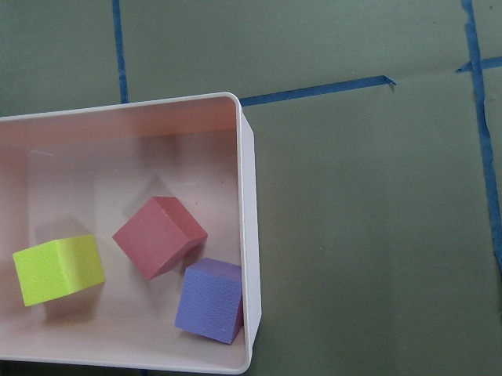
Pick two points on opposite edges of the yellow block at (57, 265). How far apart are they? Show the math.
Actual size ≈ 5.9 cm
Opposite edges: (51, 241), (66, 294)
Size in pixels = √((66 − 51)² + (294 − 241)²) = 55 px
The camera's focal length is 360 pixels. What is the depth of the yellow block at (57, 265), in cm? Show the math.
Depth = focal length × actual size / size in pixels = 360 × 5.9 / 55 = 38.6 cm
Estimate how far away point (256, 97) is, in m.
0.418
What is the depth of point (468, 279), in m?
0.366
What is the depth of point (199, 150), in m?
0.428
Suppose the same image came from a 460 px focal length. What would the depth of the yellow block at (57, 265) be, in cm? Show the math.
Depth = focal length × actual size / size in pixels = 460 × 5.9 / 55 = 49.3 cm
